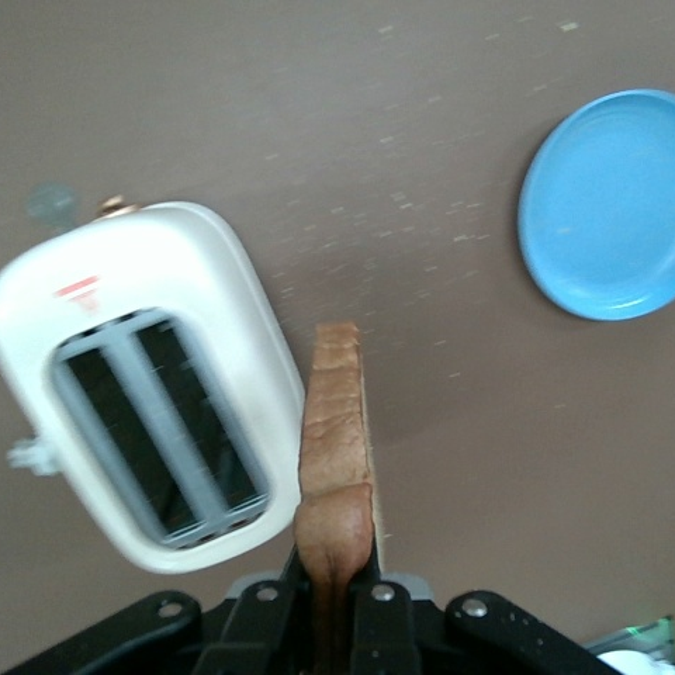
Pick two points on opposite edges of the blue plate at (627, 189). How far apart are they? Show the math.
Actual size ≈ 19.7 cm
Opposite edges: (625, 92), (625, 318)
Size in the image = 318 − 92 = 226 px
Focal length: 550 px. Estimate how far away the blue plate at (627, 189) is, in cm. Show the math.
Distance = focal length × actual size / size in the image = 550 × 19.7 / 226 = 47.9 cm
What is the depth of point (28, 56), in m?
0.391
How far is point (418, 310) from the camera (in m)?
0.495
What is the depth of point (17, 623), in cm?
50.7
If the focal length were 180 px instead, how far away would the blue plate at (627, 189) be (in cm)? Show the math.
Distance = focal length × actual size / size in the image = 180 × 19.7 / 226 = 15.7 cm
